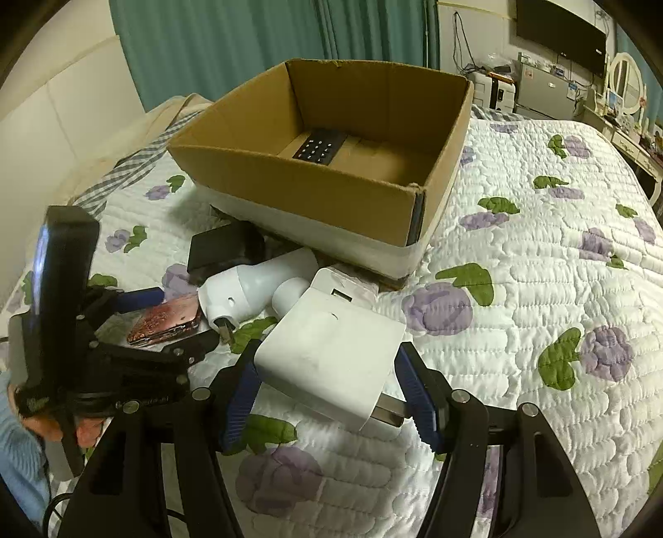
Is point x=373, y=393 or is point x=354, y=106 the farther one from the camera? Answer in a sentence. My answer is point x=354, y=106.
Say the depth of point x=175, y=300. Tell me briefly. Roughly 0.19 meters.
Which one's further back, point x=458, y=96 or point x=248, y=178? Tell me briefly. Point x=458, y=96, I'd say.
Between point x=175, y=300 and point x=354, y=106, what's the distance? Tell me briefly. 0.28 meters
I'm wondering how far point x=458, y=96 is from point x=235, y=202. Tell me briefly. 0.23 meters
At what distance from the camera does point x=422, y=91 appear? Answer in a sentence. I'd estimate 0.19 meters.
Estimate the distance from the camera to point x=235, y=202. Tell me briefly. Estimated at 0.19 meters.
